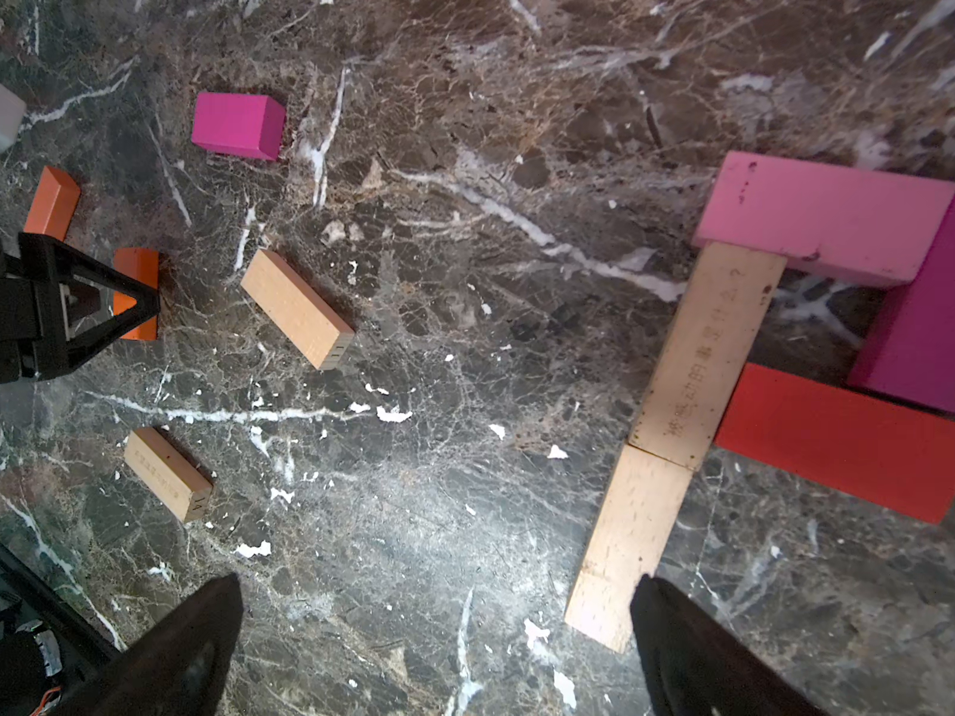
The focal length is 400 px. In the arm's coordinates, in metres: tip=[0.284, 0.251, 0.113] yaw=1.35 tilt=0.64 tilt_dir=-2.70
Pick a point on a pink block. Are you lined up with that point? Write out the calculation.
Pink block: at (850, 222)
Spot straight below the gripper: (526, 490)
Gap right in the picture ≈ 0.107 m
Gap up in the picture ≈ 0.095 m
Picture right, in the arm's axes = (cos(yaw), sin(yaw)) = (cos(1.35), sin(1.35)) = (0.219, 0.976)
Picture up, in the arm's axes = (-sin(yaw), cos(yaw)) = (-0.976, 0.219)
Move = gap right × picture right + gap up × picture up = 0.107 × (0.219, 0.976) + 0.095 × (-0.976, 0.219) = (-0.069, 0.125) m
Target = tip + move = (0.284, 0.251) + (-0.069, 0.125) = (0.215, 0.376) m
Length of the move = √((-0.069)² + 0.125²) = 0.143 m
Lined up (within 0.02 m)? 0.143 ≥ 0.02, so no
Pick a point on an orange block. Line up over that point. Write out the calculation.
Orange block: at (58, 192)
Spot straight below the gripper: (526, 490)
Gap right in the picture ≈ -0.367 m
Gap up in the picture ≈ 0.187 m
Picture right, in the arm's axes = (cos(yaw), sin(yaw)) = (cos(1.35), sin(1.35)) = (0.219, 0.976)
Picture up, in the arm's axes = (-sin(yaw), cos(yaw)) = (-0.976, 0.219)
Move = gap right × picture right + gap up × picture up = -0.367 × (0.219, 0.976) + 0.187 × (-0.976, 0.219) = (-0.263, -0.317) m
Target = tip + move = (0.284, 0.251) + (-0.263, -0.317) = (0.021, -0.066) m
Length of the move = √((-0.263)² + (-0.317)²) = 0.412 m
Lined up before moving (within 0.02 m)? 0.412 ≥ 0.02, so no
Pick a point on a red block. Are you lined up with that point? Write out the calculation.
Red block: at (881, 451)
Spot straight below the gripper: (526, 490)
Gap right in the picture ≈ 0.115 m
Gap up in the picture ≈ 0.028 m
Picture right, in the arm's axes = (cos(yaw), sin(yaw)) = (cos(1.35), sin(1.35)) = (0.219, 0.976)
Picture up, in the arm's axes = (-sin(yaw), cos(yaw)) = (-0.976, 0.219)
Move = gap right × picture right + gap up × picture up = 0.115 × (0.219, 0.976) + 0.028 × (-0.976, 0.219) = (-0.002, 0.118) m
Target = tip + move = (0.284, 0.251) + (-0.002, 0.118) = (0.282, 0.369) m
Length of the move = √((-0.002)² + 0.118²) = 0.118 m
Lined up (within 0.02 m)? 0.118 ≥ 0.02, so no
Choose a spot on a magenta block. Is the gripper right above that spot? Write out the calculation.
Magenta block: at (237, 125)
Spot straight below the gripper: (526, 490)
Gap right in the picture ≈ -0.163 m
Gap up in the picture ≈ 0.187 m
Picture right, in the arm's axes = (cos(yaw), sin(yaw)) = (cos(1.35), sin(1.35)) = (0.219, 0.976)
Picture up, in the arm's axes = (-sin(yaw), cos(yaw)) = (-0.976, 0.219)
Move = gap right × picture right + gap up × picture up = -0.163 × (0.219, 0.976) + 0.187 × (-0.976, 0.219) = (-0.218, -0.118) m
Target = tip + move = (0.284, 0.251) + (-0.218, -0.118) = (0.066, 0.133) m
Length of the move = √((-0.218)² + (-0.118)²) = 0.248 m
Lined up (within 0.02 m)? 0.248 ≥ 0.02, so no
